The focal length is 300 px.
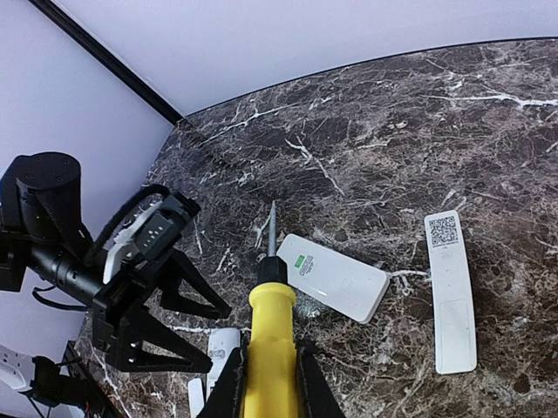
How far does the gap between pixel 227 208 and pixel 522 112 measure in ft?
1.48

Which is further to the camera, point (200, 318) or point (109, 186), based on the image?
point (109, 186)

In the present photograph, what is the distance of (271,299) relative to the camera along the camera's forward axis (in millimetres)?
109

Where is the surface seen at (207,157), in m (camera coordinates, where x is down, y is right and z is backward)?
(-0.110, -0.131, -0.608)

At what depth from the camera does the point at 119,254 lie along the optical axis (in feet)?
0.68

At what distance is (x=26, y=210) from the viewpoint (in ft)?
0.59

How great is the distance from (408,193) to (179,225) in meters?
0.25

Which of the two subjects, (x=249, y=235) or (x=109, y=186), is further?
(x=109, y=186)

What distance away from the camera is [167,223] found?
0.638ft

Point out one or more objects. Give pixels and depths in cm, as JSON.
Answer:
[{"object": "yellow screwdriver", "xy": [270, 322], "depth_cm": 10.0}]

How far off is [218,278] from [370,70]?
41.6cm

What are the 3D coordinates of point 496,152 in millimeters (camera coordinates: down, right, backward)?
(-63, 252, -263)

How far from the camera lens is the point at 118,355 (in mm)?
190

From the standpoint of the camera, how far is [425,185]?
0.989 ft

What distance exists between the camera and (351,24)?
438 millimetres

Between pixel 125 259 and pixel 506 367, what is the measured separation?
1.069 feet

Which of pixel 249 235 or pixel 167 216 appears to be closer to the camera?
pixel 167 216

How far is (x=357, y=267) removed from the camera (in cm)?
28.7
